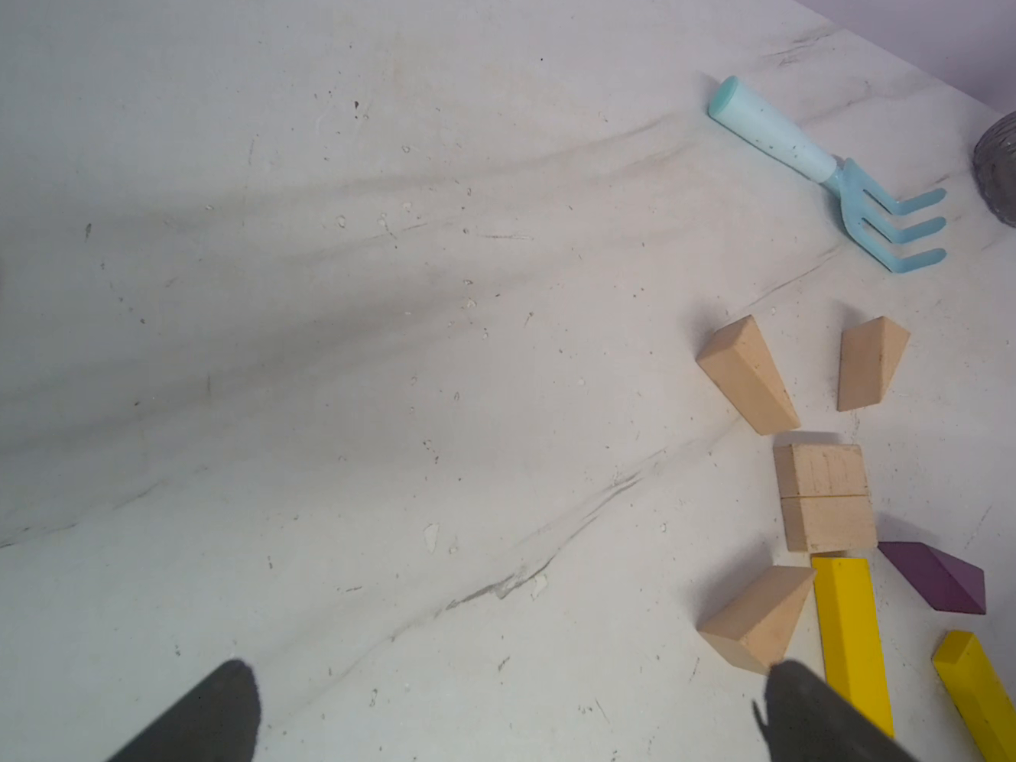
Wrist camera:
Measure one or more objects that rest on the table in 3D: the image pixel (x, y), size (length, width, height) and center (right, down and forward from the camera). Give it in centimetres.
- wooden cube block: [738, 358]; [6.4, 2.5, 3.0]; [13.6, 0.3, 29.5] cm

